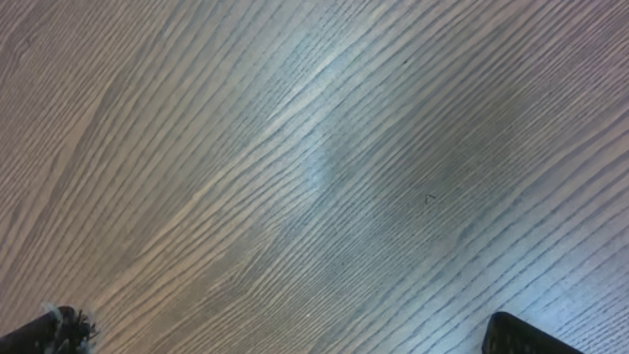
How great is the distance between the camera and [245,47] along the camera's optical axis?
12.45 inches

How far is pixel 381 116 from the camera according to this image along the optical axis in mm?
309

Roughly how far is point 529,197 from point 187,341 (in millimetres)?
317

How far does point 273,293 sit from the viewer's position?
0.346 meters

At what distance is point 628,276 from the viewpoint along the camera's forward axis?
0.985 feet

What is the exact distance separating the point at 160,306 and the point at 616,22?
42.0 cm

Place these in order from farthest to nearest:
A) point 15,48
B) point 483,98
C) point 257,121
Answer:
1. point 15,48
2. point 257,121
3. point 483,98

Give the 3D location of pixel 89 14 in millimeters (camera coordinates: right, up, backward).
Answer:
(-192, 139, -332)

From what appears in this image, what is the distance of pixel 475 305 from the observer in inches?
12.61

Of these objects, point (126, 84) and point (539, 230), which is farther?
point (126, 84)

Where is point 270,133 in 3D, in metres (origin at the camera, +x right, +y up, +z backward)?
(-0.036, 0.035, -0.324)

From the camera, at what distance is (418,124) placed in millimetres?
306

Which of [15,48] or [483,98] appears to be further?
[15,48]

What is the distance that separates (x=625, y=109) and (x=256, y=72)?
0.262 m

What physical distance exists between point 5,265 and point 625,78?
0.558 metres

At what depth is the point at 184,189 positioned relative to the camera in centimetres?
34.4

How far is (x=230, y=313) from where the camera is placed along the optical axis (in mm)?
355

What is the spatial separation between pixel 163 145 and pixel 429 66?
224 millimetres

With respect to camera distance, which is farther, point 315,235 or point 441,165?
point 315,235

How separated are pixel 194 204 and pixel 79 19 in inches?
7.40

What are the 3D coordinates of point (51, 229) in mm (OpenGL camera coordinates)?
(-256, -51, -371)

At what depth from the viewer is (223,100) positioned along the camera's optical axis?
1.069 ft

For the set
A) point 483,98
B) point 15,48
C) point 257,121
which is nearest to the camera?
point 483,98
